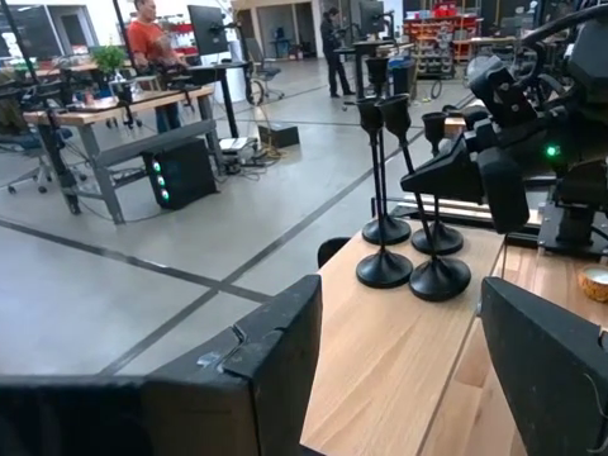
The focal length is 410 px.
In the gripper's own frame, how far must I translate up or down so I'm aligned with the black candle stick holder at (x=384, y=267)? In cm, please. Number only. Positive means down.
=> 15
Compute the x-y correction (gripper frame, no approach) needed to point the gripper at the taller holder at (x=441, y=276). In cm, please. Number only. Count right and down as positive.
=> 7, 15
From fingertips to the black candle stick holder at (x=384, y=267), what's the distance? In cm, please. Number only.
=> 38
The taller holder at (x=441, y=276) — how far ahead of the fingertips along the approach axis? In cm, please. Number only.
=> 32
